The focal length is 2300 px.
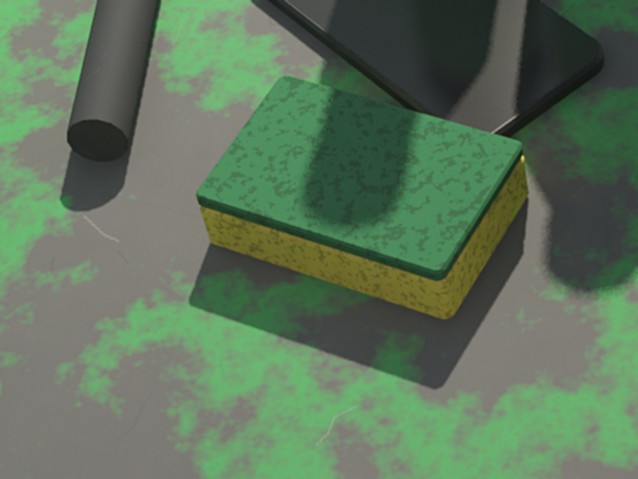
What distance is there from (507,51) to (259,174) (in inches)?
4.70

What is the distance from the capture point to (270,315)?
84.9 cm

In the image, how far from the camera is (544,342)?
82.0cm

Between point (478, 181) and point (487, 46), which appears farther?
point (487, 46)

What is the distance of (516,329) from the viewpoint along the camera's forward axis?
0.826 metres

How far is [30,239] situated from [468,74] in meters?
0.183

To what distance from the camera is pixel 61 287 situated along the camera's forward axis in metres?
0.875

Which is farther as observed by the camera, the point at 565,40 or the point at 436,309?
the point at 565,40

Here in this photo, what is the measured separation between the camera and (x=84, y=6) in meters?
0.978

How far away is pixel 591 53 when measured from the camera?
89.8 centimetres

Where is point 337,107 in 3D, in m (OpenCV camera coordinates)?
(0.007, -0.050, 0.873)

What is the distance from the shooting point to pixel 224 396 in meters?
0.828

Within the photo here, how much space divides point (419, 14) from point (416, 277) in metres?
0.150

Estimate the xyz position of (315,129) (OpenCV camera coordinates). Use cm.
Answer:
(-0.1, -4.2, 86.7)

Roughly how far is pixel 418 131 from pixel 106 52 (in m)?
0.141

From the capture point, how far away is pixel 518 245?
2.792 feet

